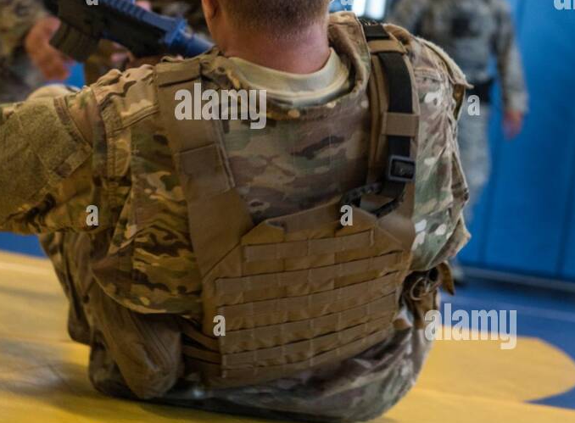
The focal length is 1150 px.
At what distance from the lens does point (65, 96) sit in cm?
193

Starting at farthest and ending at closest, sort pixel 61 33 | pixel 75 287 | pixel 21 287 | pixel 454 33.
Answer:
1. pixel 454 33
2. pixel 21 287
3. pixel 61 33
4. pixel 75 287

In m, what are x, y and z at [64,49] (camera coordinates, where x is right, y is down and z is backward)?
(-0.57, -0.41, -2.89)

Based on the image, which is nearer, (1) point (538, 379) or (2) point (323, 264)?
(2) point (323, 264)

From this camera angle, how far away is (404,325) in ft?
7.59

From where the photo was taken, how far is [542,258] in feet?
24.0

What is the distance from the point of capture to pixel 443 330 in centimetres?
442

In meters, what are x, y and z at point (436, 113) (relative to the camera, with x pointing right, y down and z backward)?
(0.26, -0.17, -2.04)

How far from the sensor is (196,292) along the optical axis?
2.02 meters

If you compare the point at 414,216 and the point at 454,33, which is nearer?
the point at 414,216

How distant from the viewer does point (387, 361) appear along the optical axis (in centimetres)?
230

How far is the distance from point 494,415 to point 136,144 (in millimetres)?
1397

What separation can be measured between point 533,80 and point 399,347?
5.17m

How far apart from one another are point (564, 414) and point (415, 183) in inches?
51.6

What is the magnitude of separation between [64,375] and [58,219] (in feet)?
2.04

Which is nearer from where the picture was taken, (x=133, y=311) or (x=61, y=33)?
(x=133, y=311)

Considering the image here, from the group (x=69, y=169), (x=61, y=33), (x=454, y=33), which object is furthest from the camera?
(x=454, y=33)

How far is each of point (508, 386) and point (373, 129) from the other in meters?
1.73

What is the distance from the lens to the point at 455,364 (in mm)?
3693

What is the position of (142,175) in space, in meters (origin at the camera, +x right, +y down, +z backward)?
(-0.24, -0.06, -1.89)

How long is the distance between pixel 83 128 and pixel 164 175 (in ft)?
0.51

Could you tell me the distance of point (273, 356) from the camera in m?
2.11

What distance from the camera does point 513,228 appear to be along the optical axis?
7.25 meters
